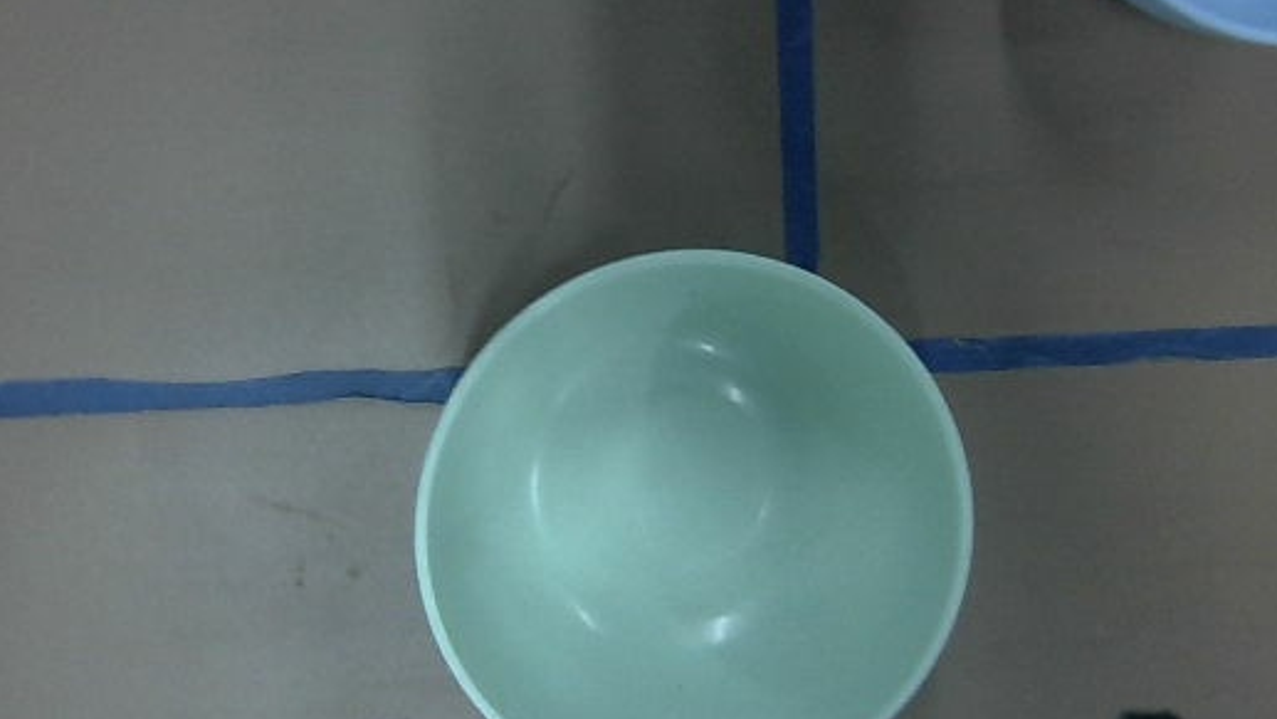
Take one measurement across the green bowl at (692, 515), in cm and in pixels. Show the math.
Actual span ≈ 13.2 cm
Opposite edges: (418, 527), (969, 527)
Apparent span = 969 - 418 = 551 px
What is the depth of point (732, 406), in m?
0.320
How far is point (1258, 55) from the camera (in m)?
0.334
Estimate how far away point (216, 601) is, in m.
0.315
